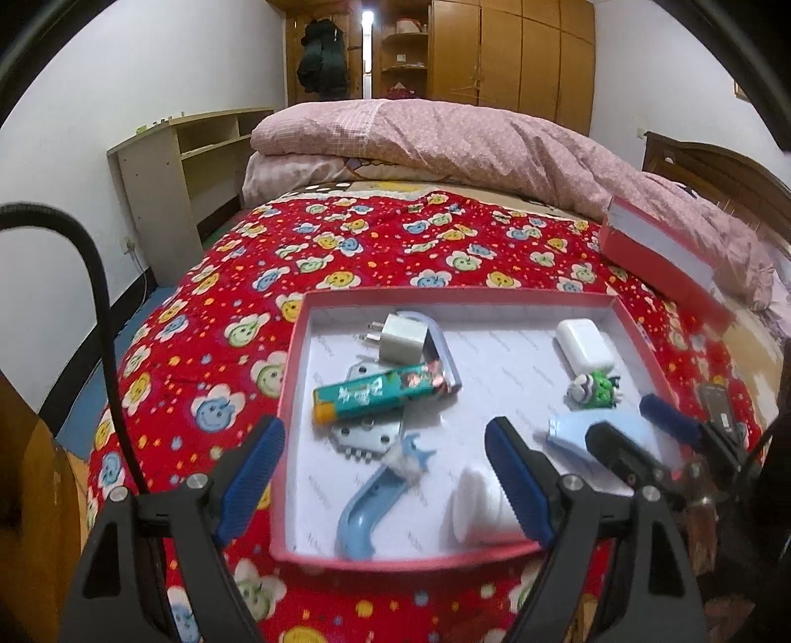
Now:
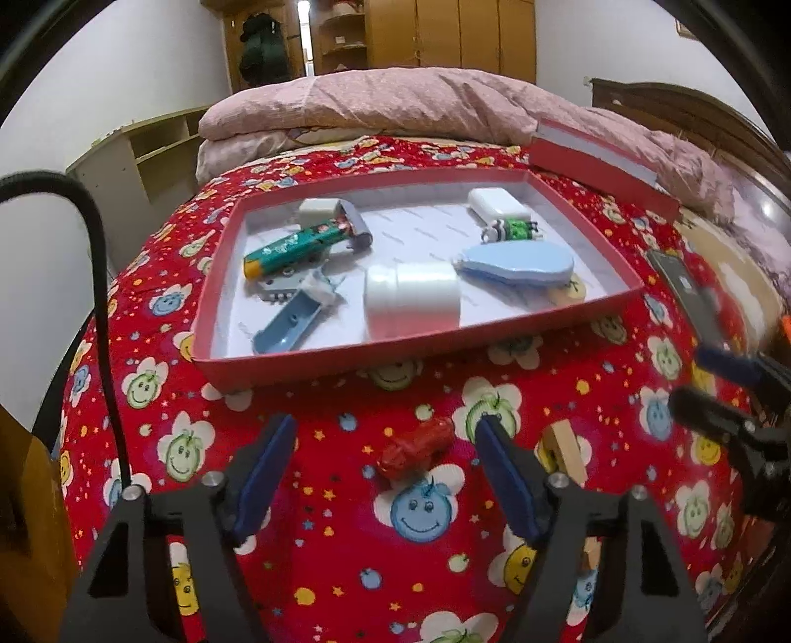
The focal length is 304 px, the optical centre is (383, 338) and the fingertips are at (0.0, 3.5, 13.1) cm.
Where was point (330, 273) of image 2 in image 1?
[411, 424]
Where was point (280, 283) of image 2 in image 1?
[357, 436]
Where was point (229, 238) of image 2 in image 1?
[295, 352]
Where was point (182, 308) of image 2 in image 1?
[234, 426]
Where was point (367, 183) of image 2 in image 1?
[455, 297]
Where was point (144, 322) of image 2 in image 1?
[186, 431]
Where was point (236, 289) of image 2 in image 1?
[302, 420]
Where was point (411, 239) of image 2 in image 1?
[497, 384]
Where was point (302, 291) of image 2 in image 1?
[389, 468]
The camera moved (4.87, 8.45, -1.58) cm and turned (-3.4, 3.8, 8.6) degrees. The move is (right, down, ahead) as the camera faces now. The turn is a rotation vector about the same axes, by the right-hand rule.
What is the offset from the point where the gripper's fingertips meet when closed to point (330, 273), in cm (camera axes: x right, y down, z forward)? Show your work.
In image 1: (411, 424)
Lens distortion: small
Corrected for the turn = (411, 424) rotated by (3.4, -3.8, -8.6) degrees = (402, 401)
Parallax in y = 401 - 273 = 128 px
Pixels from centre = 401 - 338 = 63 px
Depth = (focal length × move down - pixels from centre × move ahead) / parallax = (304 × 8.45 - 63 × (-1.58)) / 128 = (2568.8 - (-99.54)) / 128 = 2668.34 / 128 = 20.8 cm
Right of the camera = (x - centre x) × depth / focal length = (330 - 383) × 20.8 / 304 = -3.6 cm
Down from the camera = (y - centre y) × depth / focal length = (273 - 338) × 20.8 / 304 = -4.4 cm
Offset = (right, down, depth) - fingertips = (-3.6, -4.4, 20.8) - (0.0, 3.5, 13.1) = (-3.6, -7.9, 7.7) cm
Between the fingers? no
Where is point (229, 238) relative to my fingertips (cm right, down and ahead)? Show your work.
In image 1: (295, 352)
Lens distortion: too large to triangulate
Estimated depth ≈ 19.5 cm
Right of the camera ≈ -11.4 cm
Down from the camera ≈ -7.4 cm
Offset = (right, down, depth) - fingertips = (-11.4, -7.4, 19.5) - (0.0, 3.5, 13.1) = (-11.4, -10.9, 6.4) cm
Between the fingers? no
